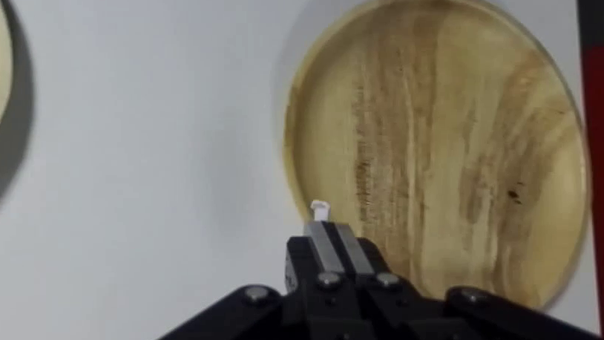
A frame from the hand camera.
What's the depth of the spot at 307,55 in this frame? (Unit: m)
Estimated at 0.37m.
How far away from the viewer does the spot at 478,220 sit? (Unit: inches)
I'd say 16in.
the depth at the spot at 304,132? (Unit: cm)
Approximately 37cm.
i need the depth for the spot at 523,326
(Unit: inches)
5in from the camera.
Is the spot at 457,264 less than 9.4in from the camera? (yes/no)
No
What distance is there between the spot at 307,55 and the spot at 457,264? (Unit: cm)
It comes to 19cm.
